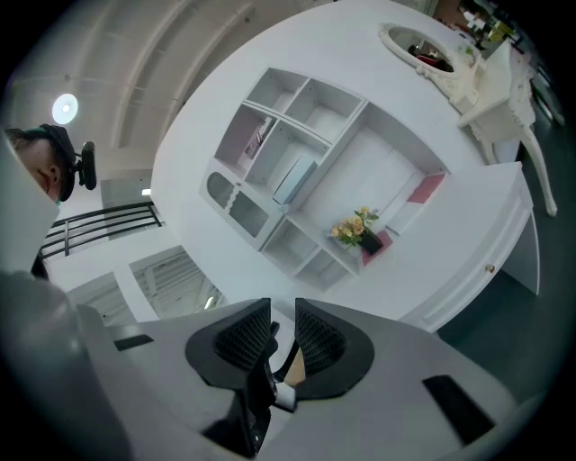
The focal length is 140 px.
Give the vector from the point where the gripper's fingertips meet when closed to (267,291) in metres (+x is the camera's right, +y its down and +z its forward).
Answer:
(-0.175, 0.542, 1.153)

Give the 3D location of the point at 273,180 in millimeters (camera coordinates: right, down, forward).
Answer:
(-97, -367, 961)

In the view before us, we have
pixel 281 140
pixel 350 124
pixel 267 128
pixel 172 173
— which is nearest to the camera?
pixel 350 124

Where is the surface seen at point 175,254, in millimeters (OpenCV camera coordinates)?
(-1720, 372, 1765)

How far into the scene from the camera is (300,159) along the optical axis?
543 millimetres

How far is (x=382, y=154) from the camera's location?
0.659 m

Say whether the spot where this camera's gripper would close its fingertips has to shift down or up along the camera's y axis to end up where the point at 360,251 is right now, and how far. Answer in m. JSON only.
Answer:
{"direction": "down", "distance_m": 0.087}

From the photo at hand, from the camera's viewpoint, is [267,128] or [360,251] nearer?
[267,128]

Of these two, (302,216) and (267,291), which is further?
(267,291)

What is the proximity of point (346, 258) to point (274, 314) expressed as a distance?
72.5 centimetres

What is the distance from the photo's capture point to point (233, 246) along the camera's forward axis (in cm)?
128.4

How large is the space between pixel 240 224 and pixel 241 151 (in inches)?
24.21

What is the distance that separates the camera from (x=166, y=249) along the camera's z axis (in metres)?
1.545

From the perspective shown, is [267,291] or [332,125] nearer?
[332,125]

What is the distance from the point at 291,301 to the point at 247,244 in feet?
2.193

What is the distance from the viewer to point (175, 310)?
301.3 centimetres

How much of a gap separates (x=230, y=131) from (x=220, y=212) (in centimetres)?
56.9

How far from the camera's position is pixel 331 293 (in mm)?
756

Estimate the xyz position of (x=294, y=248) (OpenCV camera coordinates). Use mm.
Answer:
(63, 133, 1020)

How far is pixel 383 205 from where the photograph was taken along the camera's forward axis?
0.729 meters

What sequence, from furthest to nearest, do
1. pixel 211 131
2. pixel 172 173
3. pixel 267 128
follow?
pixel 172 173 > pixel 211 131 > pixel 267 128

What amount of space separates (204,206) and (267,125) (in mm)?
1073

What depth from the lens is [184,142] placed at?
1263 millimetres

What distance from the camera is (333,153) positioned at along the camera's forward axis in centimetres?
62.0

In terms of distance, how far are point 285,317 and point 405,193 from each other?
123.6 cm

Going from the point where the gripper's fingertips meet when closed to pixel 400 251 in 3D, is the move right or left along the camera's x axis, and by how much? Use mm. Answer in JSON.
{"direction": "right", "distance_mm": 497}

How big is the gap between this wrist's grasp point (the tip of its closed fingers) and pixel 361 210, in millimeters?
577
